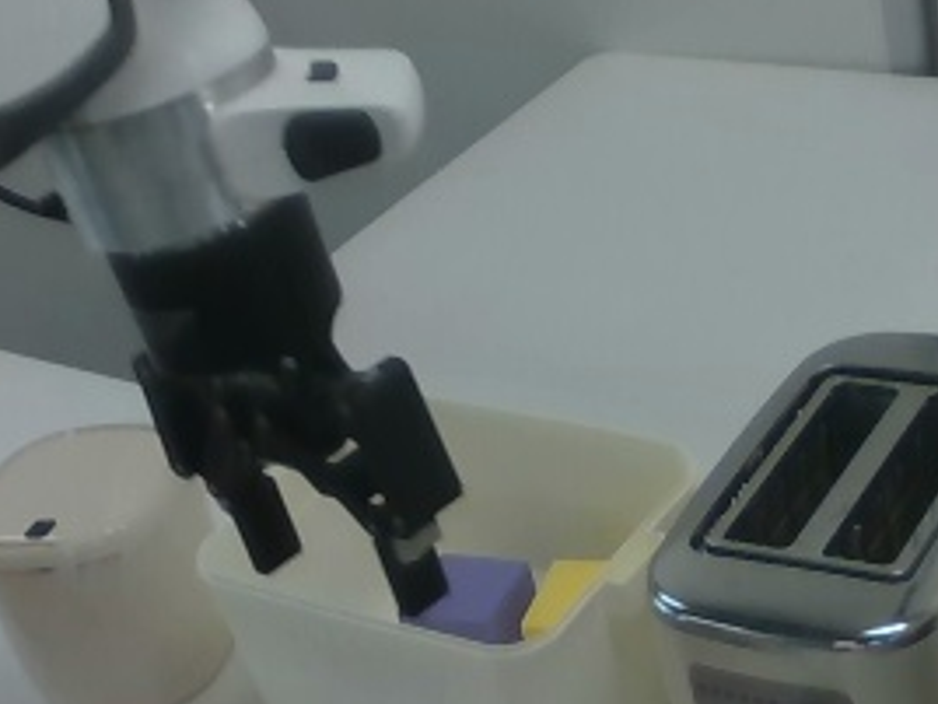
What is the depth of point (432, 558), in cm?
78.8
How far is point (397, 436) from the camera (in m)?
0.75
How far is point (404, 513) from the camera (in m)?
0.76
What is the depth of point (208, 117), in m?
0.71
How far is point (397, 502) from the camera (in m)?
0.76
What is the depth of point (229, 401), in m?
0.80
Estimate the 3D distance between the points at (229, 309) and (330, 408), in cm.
5.2
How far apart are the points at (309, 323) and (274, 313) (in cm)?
1.5
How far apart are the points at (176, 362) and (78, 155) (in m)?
0.09
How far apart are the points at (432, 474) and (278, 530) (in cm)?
11.9
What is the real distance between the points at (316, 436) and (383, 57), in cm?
13.8
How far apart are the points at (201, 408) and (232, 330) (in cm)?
10.9
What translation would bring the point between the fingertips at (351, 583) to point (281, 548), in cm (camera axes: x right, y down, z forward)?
-3.1, -1.3, 2.9
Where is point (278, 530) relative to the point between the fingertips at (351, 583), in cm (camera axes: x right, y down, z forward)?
-3.2, -2.0, 2.6
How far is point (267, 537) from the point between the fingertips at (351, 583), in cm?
4.6
